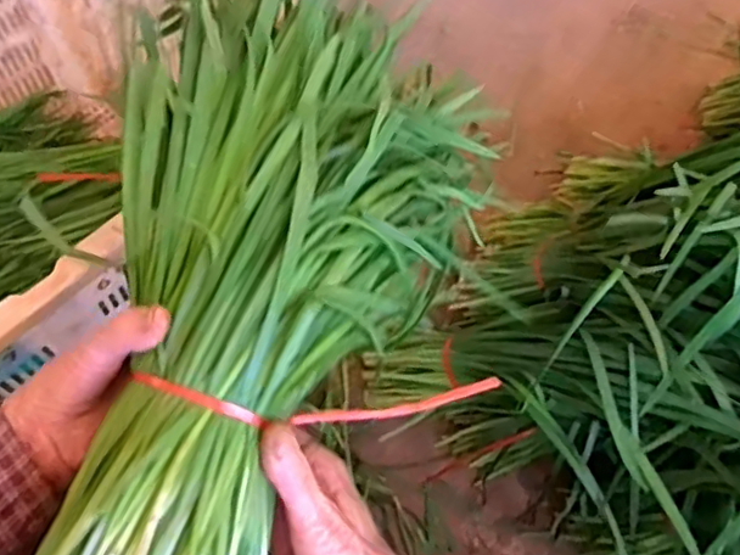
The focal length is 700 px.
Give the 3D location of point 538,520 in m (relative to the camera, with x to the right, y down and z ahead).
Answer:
(0.185, 0.270, 0.804)

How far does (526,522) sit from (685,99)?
0.673 meters

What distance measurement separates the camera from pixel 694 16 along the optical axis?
3.796 ft

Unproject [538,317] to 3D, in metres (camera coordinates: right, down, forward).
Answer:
(0.168, 0.039, 0.725)

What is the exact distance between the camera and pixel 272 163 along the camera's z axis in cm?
35.2

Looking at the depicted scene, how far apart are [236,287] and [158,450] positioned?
0.081 metres

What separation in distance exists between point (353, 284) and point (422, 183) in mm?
78

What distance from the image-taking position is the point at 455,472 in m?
0.817

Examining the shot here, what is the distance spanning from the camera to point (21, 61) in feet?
2.834

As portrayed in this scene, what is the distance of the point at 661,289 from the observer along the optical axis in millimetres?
608

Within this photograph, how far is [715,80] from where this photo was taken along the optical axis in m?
1.093

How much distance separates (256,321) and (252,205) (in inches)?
2.41

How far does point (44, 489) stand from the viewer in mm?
355

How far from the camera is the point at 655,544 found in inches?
27.88

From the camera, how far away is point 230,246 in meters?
0.337

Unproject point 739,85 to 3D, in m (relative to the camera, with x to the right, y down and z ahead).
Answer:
(0.518, -0.272, 1.022)

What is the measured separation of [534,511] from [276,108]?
0.606m

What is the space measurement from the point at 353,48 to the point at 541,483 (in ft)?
1.882
